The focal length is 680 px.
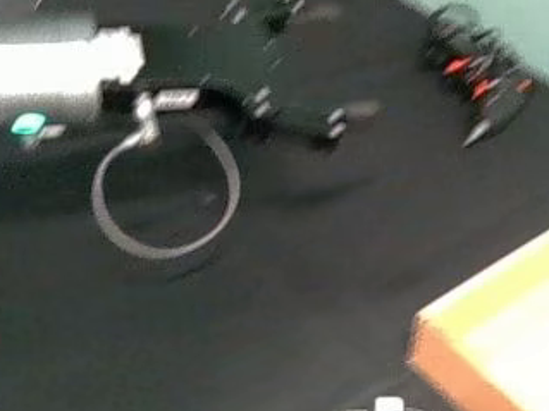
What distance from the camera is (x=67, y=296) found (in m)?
0.390

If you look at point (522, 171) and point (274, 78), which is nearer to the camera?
point (274, 78)

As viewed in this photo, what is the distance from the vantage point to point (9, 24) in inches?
12.53

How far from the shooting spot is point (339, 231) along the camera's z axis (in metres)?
0.440

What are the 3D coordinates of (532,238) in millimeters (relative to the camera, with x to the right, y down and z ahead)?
(174, 22, 444)

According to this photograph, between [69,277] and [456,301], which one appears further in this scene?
[69,277]

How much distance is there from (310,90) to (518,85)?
17.6 centimetres

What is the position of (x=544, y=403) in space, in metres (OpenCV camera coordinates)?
(0.141, 0.103, 0.343)

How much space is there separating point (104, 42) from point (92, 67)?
17 mm

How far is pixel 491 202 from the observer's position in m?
0.471

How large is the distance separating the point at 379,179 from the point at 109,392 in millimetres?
238

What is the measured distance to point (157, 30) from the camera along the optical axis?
364 millimetres

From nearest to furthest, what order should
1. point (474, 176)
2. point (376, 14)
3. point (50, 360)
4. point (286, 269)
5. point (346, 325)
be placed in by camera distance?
point (50, 360) → point (346, 325) → point (286, 269) → point (474, 176) → point (376, 14)

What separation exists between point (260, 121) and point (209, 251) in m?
0.101

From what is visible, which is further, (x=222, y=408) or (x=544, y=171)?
(x=544, y=171)

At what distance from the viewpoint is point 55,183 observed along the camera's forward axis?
46.4 centimetres

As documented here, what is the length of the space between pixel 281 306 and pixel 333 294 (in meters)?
0.032

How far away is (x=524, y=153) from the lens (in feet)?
1.696

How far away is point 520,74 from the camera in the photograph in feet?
1.834

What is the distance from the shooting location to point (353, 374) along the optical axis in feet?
1.169

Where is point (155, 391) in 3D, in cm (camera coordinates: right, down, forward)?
(-5.8, 9.3, 34.6)

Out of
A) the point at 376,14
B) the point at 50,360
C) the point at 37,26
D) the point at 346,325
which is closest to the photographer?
the point at 37,26

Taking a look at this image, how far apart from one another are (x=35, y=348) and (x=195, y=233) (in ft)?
0.382
